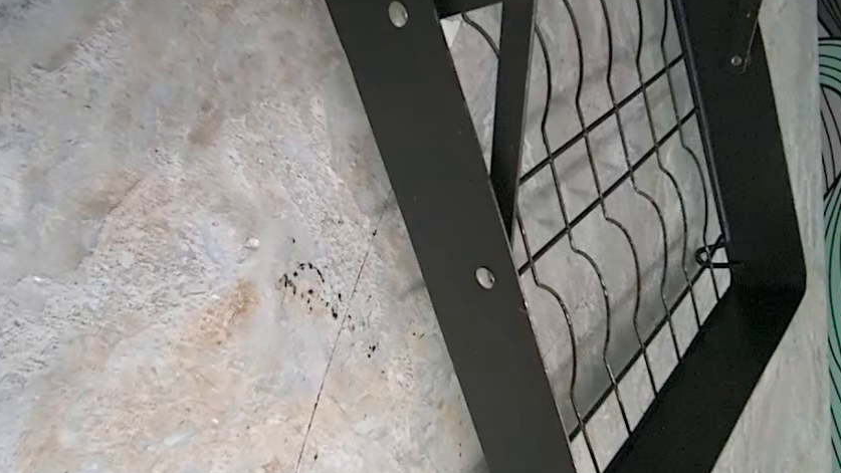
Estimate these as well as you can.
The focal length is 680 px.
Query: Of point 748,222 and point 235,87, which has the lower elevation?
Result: It's point 235,87.
